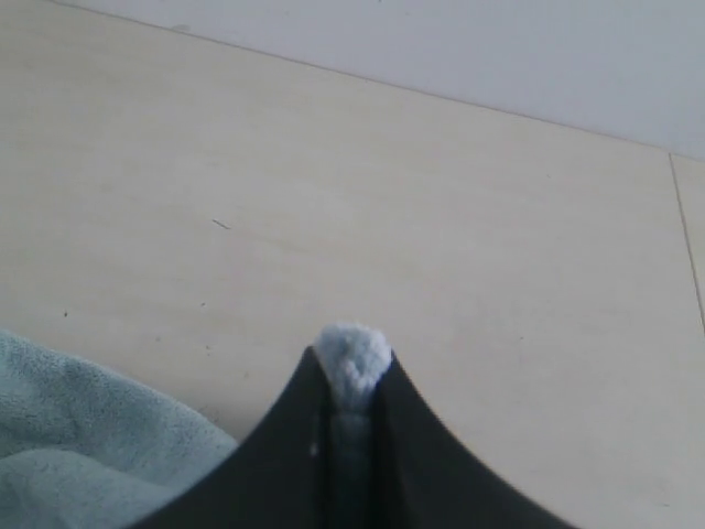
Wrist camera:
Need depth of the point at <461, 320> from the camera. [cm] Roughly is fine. 49 centimetres
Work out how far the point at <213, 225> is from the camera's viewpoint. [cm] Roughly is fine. 50 centimetres
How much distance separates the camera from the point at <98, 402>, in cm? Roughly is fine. 38 centimetres
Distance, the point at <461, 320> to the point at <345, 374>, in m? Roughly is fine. 0.41 metres
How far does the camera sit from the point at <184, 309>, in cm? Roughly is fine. 46 centimetres
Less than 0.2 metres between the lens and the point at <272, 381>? no
